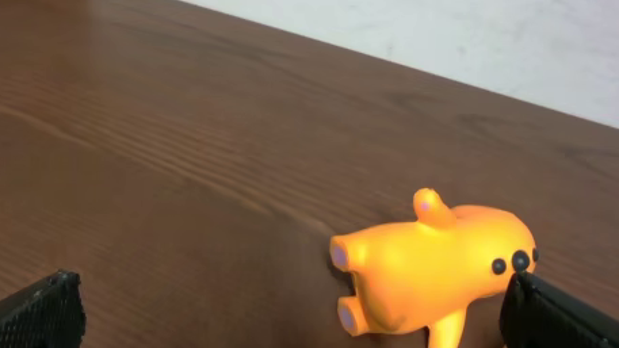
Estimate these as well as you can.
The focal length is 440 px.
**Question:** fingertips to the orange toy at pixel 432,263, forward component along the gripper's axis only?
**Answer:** ~12.0cm.

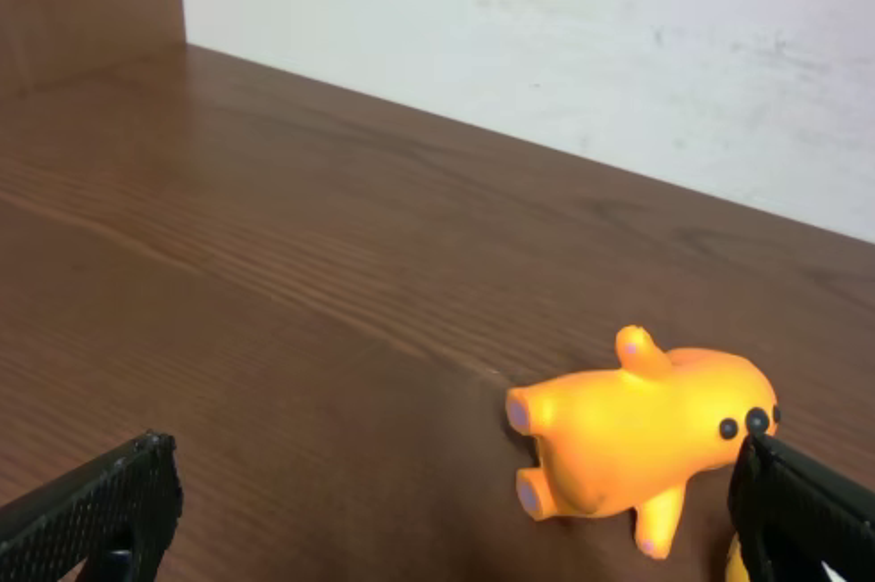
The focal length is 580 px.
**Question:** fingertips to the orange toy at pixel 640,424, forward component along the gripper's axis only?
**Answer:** ~11.9cm.

